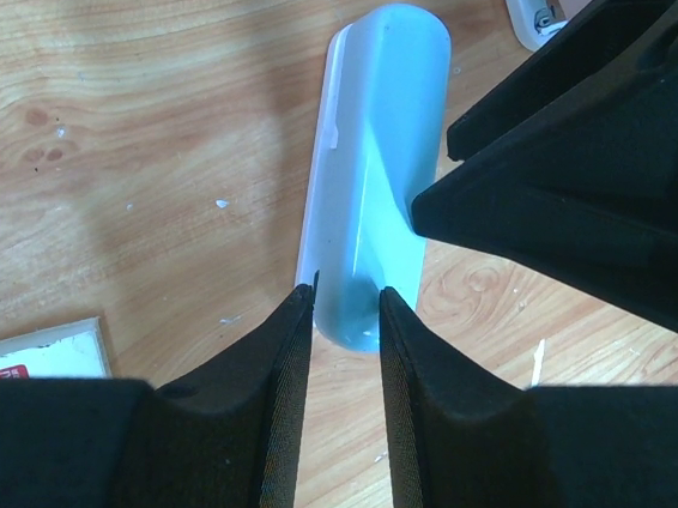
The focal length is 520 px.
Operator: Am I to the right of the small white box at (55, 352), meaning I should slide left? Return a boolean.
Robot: true
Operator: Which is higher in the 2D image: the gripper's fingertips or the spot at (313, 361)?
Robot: the gripper's fingertips
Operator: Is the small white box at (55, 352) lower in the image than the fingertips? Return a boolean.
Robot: true
